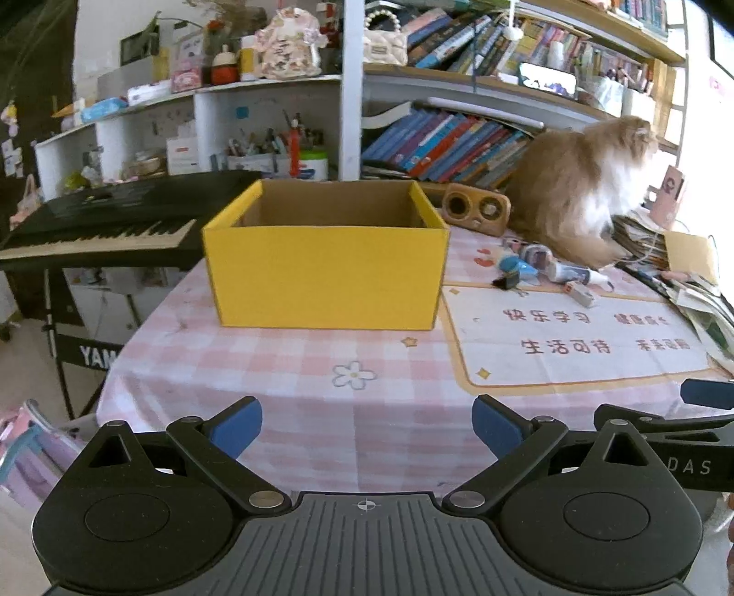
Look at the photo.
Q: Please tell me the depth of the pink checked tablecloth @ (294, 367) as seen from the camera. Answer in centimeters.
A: 31.7
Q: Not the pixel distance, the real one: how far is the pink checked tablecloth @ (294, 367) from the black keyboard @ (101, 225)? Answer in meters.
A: 0.701
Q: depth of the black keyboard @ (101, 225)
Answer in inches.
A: 24.4
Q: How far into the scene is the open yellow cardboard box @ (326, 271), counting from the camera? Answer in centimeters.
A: 32.3
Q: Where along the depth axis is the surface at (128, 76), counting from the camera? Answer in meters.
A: 0.725
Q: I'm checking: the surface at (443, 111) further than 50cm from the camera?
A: yep
